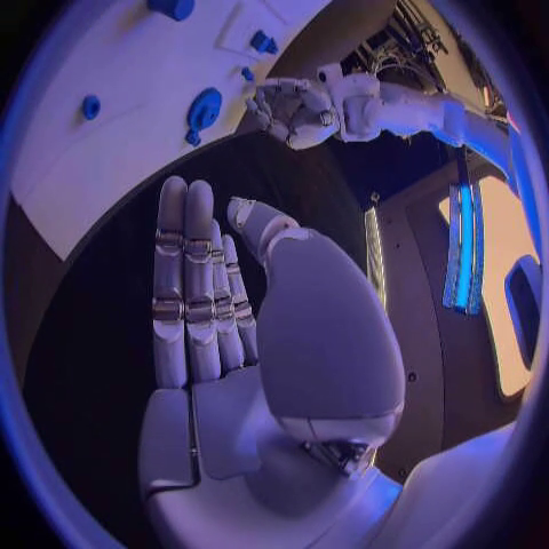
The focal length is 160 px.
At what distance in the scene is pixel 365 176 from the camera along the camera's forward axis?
2.082 metres

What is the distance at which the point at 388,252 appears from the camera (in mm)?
1875

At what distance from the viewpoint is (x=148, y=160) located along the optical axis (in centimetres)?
14.9

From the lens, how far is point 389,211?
206.2cm

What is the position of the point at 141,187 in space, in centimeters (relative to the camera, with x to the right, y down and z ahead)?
(-19.8, -10.6, 17.1)

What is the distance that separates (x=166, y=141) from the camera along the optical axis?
15.6 cm

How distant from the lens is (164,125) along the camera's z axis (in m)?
0.131

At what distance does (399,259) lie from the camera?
1674 mm

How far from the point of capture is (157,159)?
16.5 cm

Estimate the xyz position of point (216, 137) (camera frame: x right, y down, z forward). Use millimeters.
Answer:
(-116, -233, 270)

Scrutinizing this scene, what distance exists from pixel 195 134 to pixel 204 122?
25mm

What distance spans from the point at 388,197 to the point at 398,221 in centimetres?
53.3

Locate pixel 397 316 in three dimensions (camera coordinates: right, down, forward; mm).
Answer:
(1515, 409, 1450)

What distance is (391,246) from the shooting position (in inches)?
72.79
